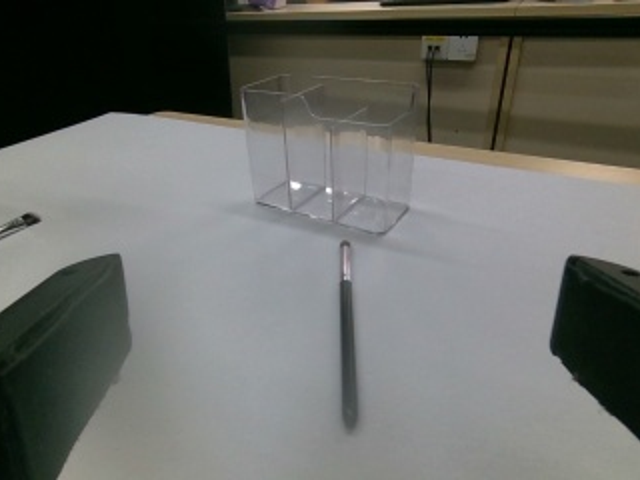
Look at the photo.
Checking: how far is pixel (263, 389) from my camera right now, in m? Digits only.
0.212
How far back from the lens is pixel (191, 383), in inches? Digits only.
8.5
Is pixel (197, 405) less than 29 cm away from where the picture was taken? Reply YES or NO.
YES.
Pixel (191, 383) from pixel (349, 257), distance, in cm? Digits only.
13.8
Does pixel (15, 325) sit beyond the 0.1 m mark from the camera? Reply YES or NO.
NO.
